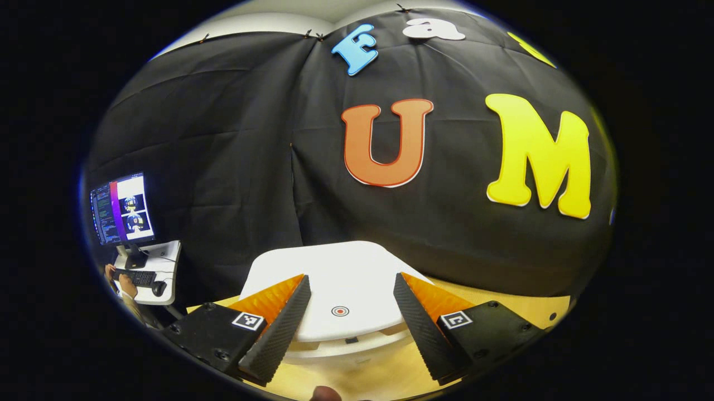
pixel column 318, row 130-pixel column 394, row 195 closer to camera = Pixel column 394, row 195
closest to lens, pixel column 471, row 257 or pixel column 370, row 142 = Pixel column 471, row 257
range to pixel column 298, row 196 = 74.0 cm
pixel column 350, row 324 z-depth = 11.2 cm
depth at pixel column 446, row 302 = 8.8 cm
